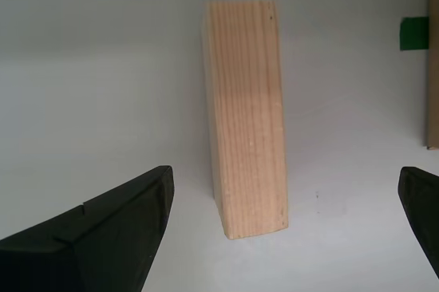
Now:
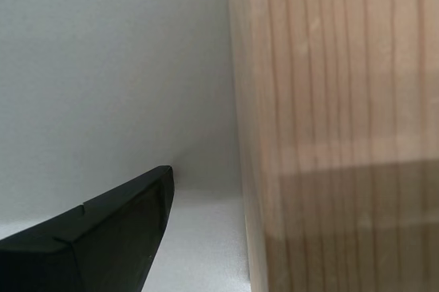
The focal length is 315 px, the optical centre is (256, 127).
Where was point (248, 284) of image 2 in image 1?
[214, 201]
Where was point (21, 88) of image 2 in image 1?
[94, 97]
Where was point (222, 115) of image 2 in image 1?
[200, 111]
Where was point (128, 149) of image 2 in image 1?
[150, 129]
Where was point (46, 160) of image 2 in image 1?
[107, 135]
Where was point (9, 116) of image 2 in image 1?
[88, 111]
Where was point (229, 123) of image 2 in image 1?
[204, 115]
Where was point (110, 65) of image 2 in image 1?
[142, 85]
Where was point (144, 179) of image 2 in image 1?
on the gripper
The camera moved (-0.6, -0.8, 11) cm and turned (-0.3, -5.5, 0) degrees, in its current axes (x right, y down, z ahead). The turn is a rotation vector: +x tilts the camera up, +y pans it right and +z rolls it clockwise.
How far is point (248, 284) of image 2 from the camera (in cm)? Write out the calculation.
Match in image 1: (214, 201)
Lens distortion: small
With the camera's turn undone = (214, 201) rotated by (0.3, 5.5, 0) degrees = (245, 199)
Disparity in y = 199 − 284 = -85 px
Pixels from centre = 199 − 127 = 72 px
Depth = (focal length × move down − pixels from centre × move ahead) / disparity = (315 × (-0.8) − 72 × 11) / (-85) = (-252 − 792) / (-85) = -1044 / (-85) = 12.3 cm
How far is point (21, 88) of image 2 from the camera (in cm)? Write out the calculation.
Match in image 1: (94, 97)
Lens distortion: small
With the camera's turn undone = (94, 97) rotated by (0.3, 5.5, 0) degrees = (130, 97)
Disparity in x = 130 − 21 = 109 px
Pixels from centre = 130 − 256 = -126 px
Depth = (focal length × move right − pixels from centre × move ahead) / disparity = (315 × (-0.6) − (-126) × 11) / 109 = (-189 − (-1386)) / 109 = 1197 / 109 = 11.0 cm
